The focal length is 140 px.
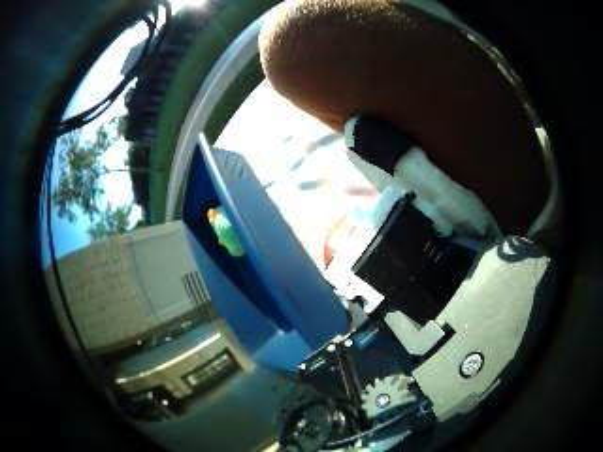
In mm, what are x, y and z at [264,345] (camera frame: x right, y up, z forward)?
(-79, -275, 248)

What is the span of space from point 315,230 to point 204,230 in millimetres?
301

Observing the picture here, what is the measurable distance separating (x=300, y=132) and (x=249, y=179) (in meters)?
0.106

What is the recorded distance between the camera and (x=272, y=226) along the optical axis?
0.184 meters

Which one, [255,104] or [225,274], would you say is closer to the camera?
[255,104]

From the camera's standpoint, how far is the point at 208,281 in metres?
0.269

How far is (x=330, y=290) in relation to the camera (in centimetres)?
18.5

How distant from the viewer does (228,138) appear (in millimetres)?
292

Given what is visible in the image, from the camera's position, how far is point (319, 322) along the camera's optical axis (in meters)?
0.134

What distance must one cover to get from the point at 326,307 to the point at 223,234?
19.3 centimetres

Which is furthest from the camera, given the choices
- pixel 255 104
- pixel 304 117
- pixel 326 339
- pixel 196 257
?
pixel 196 257

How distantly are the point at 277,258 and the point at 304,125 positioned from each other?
18.3 cm

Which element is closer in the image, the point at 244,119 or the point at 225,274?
the point at 244,119

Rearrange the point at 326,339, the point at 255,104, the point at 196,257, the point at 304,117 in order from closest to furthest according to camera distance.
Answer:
the point at 326,339
the point at 304,117
the point at 255,104
the point at 196,257

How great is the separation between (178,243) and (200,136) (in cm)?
136.7

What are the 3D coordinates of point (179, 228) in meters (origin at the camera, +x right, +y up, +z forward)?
(-1.164, -0.064, 1.120)

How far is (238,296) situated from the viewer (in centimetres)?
28.9

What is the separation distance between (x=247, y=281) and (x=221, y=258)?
0.085 metres

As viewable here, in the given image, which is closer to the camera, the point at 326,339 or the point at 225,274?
the point at 326,339

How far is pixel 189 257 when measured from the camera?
1.111 metres

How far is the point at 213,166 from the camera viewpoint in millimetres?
160

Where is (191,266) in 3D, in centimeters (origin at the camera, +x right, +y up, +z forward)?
(-101.8, -41.4, 109.4)

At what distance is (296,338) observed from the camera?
22.6 centimetres
